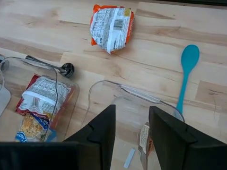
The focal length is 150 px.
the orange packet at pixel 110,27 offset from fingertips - left 3.1 cm, then up 5.9 cm, then forward 30.1 cm
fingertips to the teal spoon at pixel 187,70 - 27.3 cm
